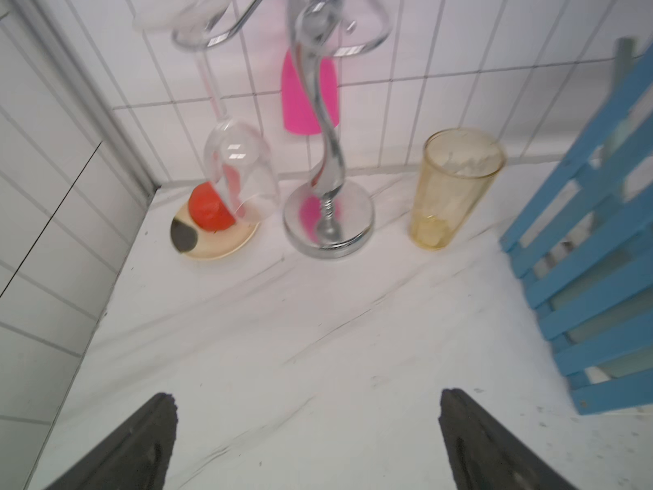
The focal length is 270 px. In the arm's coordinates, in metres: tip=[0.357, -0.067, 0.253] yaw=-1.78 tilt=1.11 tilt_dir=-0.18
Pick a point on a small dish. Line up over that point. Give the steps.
Small dish: at (216, 248)
Spot straight below the gripper: (307, 441)
Error right in the picture ≈ -0.131 m
Error up in the picture ≈ 0.232 m
Picture right, in the arm's axes = (cos(yaw), sin(yaw)) = (cos(-1.78), sin(-1.78)) = (-0.208, -0.978)
Picture up, in the arm's axes = (-sin(yaw), cos(yaw)) = (0.978, -0.208)
Move = error right × picture right + error up × picture up = -0.131 × (-0.208, -0.978) + 0.232 × (0.978, -0.208) = (0.254, 0.080) m
Target = tip + move = (0.357, -0.067) + (0.254, 0.080) = (0.611, 0.013) m
Distance to move = √(0.254² + 0.080²) = 0.266 m
Lined up before the move (within 0.02 m)? 0.266 ≥ 0.02, so no
